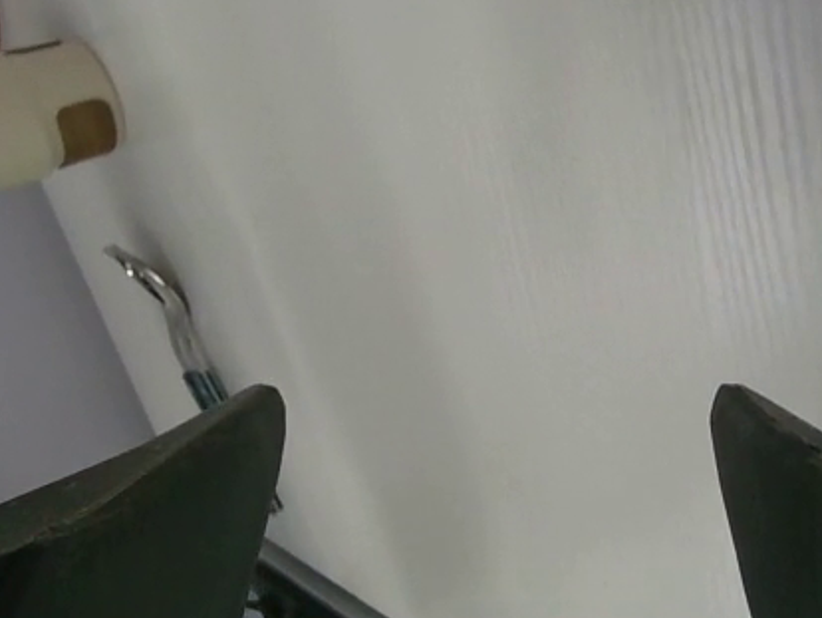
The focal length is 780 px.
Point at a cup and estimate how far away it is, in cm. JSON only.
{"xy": [10, 118], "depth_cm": 40.3}
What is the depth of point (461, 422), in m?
0.328
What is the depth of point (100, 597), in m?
0.080
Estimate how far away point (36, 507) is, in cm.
8.5
